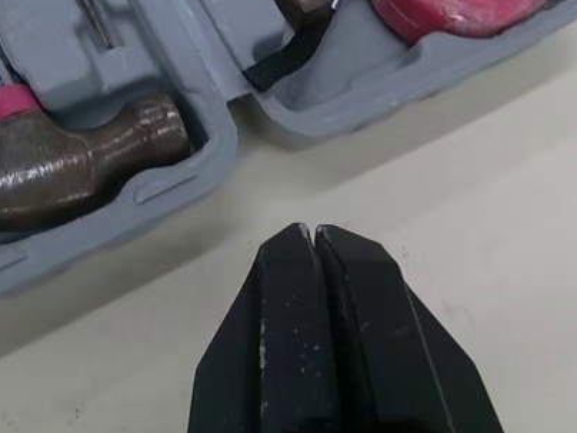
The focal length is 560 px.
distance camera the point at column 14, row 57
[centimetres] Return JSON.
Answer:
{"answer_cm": 13.7}
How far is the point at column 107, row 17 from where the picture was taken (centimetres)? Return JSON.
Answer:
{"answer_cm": 14.4}
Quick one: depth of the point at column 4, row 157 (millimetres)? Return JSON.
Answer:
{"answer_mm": 129}
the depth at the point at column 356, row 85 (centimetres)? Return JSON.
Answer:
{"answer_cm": 16.2}
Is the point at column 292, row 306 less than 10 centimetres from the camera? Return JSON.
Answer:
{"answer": true}
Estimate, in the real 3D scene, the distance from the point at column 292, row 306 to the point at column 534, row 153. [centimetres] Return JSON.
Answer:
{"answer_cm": 13.2}
